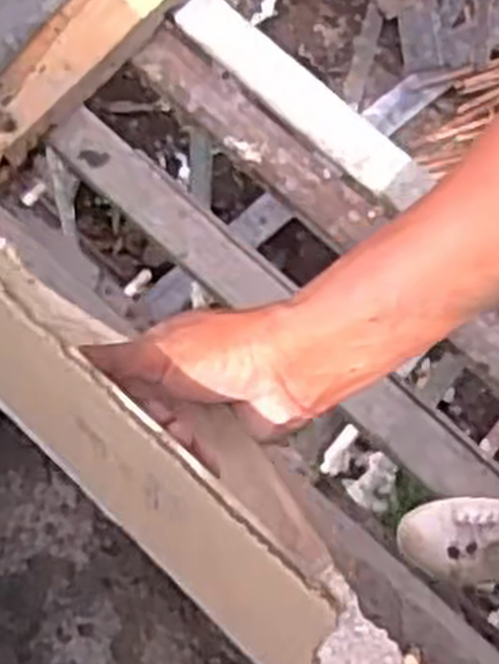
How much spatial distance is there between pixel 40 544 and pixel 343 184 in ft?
2.29

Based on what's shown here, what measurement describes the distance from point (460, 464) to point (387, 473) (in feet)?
0.34

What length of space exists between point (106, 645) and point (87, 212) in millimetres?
679

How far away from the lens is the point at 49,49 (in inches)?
57.94

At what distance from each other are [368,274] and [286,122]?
3.468 ft

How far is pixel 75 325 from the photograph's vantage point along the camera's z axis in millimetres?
560

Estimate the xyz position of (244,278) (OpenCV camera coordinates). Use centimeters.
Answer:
(-0.6, -7.7, 145.8)

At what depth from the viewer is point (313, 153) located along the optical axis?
1481mm

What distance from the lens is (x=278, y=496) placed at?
0.53 meters

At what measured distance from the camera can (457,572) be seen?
4.308 feet

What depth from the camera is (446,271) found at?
470 millimetres

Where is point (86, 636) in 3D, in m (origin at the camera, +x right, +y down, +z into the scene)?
(-0.149, 0.279, 0.994)

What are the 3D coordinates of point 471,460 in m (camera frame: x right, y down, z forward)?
(0.303, 0.174, 1.400)

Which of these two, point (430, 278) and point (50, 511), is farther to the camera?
point (50, 511)

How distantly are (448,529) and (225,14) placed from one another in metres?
0.81

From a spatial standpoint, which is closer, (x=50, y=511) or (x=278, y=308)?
(x=278, y=308)

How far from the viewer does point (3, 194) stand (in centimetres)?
147.7

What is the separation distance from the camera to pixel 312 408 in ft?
1.70

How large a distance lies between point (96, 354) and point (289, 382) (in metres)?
0.10

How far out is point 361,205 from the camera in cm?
145.6
